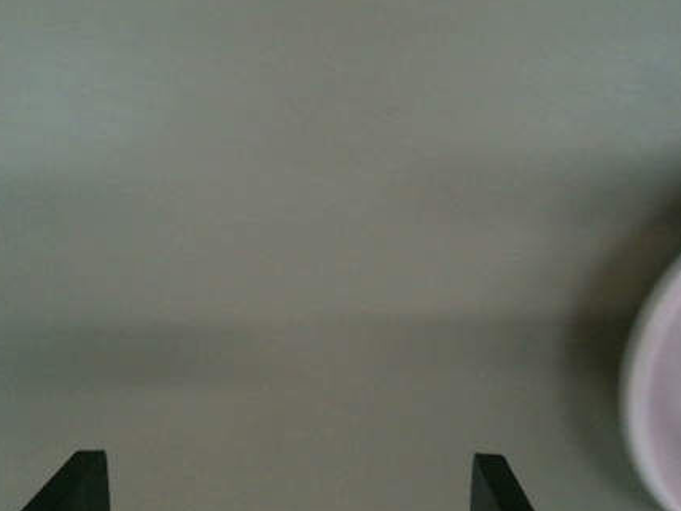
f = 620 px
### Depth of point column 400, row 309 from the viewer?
32.7 cm

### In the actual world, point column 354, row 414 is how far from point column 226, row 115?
17.3 cm

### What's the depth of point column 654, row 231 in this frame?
31.8 cm

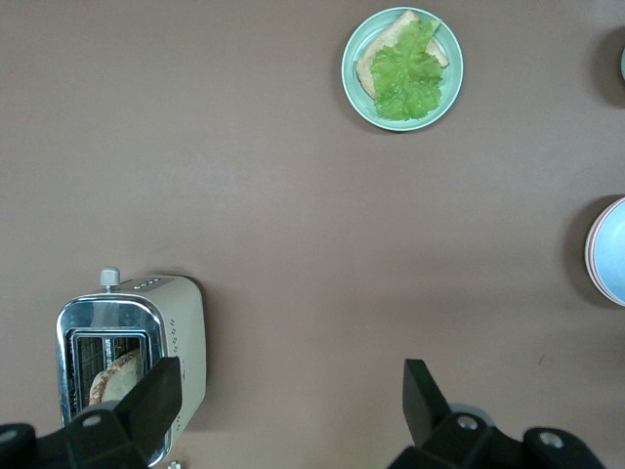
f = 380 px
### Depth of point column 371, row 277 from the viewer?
66.9 cm

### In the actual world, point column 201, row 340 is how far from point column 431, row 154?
50.8 cm

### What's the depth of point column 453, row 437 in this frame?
10.1 cm

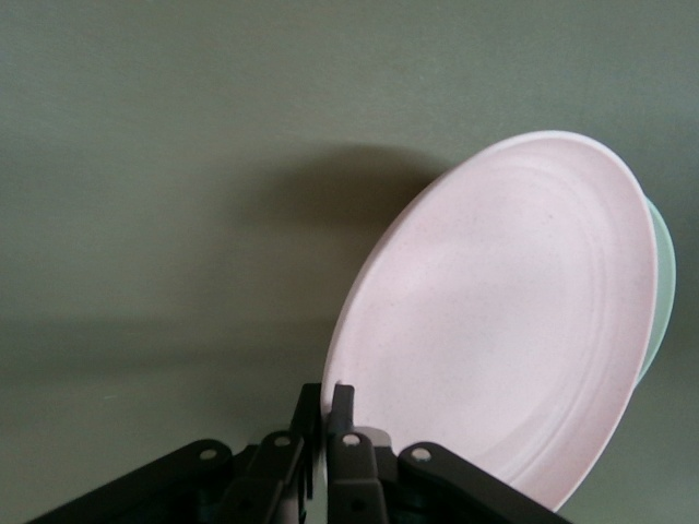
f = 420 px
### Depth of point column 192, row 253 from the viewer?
21.5 cm

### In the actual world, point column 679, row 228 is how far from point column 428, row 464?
31.6 cm

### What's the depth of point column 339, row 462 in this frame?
11.0 cm

